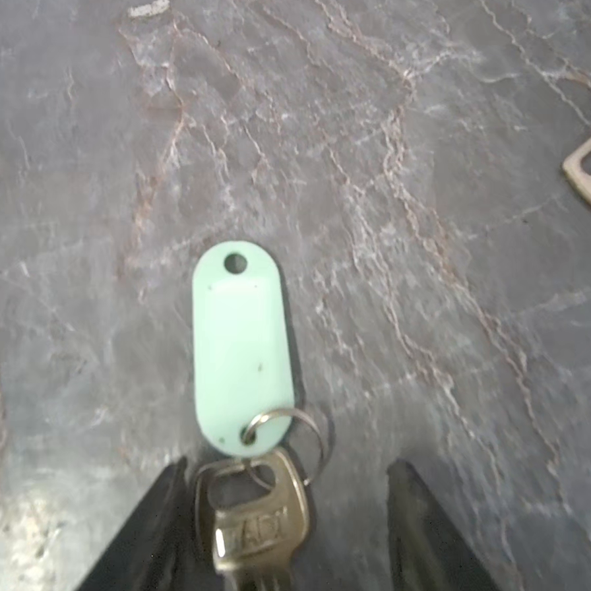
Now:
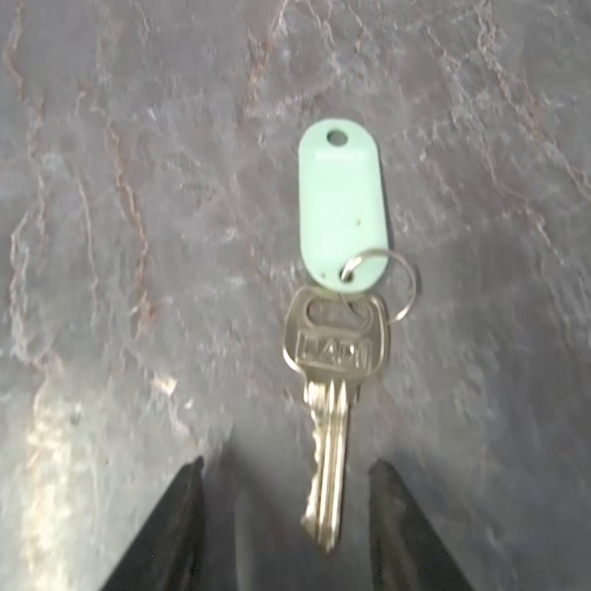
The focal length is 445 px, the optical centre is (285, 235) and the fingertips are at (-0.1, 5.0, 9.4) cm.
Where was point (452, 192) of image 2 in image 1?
[351, 350]
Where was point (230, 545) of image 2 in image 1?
out of view
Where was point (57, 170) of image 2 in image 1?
out of view
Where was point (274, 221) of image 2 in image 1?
[151, 397]
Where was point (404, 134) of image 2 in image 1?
[300, 281]
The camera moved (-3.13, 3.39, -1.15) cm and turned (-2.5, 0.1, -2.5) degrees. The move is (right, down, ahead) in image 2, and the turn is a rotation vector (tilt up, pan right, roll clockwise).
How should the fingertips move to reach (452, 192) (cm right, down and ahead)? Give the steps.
Match in image 1: (351, 350)
Lens distortion: small
With the camera's turn undone = (351, 350) rotated by (2.5, -0.1, 2.5) degrees = (345, 332)
Parallax in y = 332 - 192 = 140 px
Pixels from centre = 332 - 235 = 97 px
Depth = (focal length * move down - pixels from centre * move ahead) / parallax = (445 * 3.39 - 97 * (-1.15)) / 140 = (1508.55 - (-111.55)) / 140 = 1620.1 / 140 = 11.6 cm
Right of the camera = (x - centre x) * depth / focal length = (452 - 285) * 11.6 / 445 = 4.4 cm
Down from the camera = (y - centre y) * depth / focal length = (192 - 235) * 11.6 / 445 = -1.1 cm
From the fingertips = (right, down, depth) - fingertips = (4.4, -1.1, 11.6) - (-0.1, 5.0, 9.4) = (4.5, -6.1, 2.2) cm
Between the fingers? no
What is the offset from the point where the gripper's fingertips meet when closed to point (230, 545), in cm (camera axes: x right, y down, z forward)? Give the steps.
Match in image 1: out of view, so can't triangulate
Depth ~ 9.6 cm
Right of the camera ~ -1.2 cm
Down from the camera ~ 6.2 cm
From the fingertips = (right, down, depth) - fingertips = (-1.2, 6.2, 9.6) - (-0.1, 5.0, 9.4) = (-1.1, 1.2, 0.2) cm
Between the fingers? maybe
